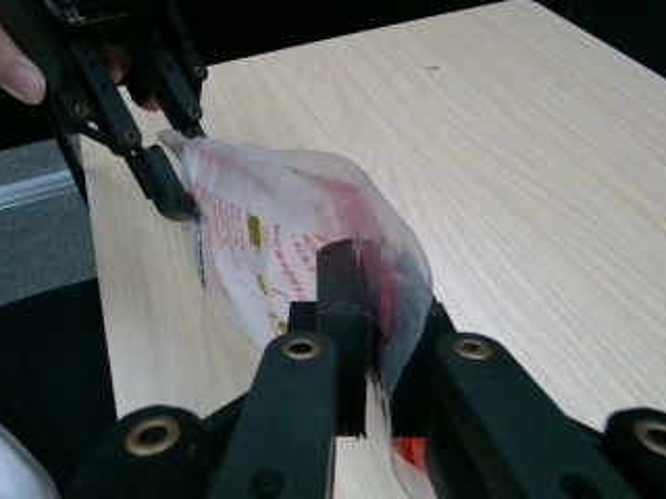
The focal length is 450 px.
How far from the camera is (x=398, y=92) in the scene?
47.7 cm

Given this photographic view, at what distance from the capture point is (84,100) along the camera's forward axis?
198 mm

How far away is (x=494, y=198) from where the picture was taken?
0.381m

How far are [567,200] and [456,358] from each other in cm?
36.0

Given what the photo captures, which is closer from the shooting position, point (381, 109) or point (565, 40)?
point (381, 109)

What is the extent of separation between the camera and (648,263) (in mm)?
341

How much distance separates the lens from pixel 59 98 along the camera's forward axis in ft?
0.637

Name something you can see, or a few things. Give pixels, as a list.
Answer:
- film (298,258)

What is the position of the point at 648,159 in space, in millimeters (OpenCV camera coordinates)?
(285, -82, 414)

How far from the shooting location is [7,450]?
29.1 cm

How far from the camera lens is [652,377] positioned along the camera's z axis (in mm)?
285

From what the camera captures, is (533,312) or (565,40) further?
(565,40)

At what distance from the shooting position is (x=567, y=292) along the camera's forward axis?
32.4cm

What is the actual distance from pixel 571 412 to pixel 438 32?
462mm

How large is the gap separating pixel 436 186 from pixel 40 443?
0.372 meters

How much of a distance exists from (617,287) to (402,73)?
30.8cm

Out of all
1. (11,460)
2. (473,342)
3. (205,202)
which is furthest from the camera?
(11,460)

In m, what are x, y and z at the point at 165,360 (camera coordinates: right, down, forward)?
(-0.108, 0.072, 0.288)
